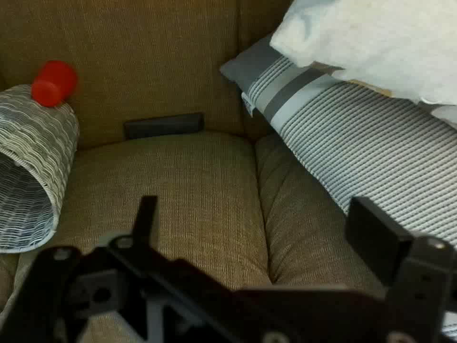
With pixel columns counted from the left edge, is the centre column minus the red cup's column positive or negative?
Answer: Positive.
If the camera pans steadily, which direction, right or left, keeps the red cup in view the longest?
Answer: Left.
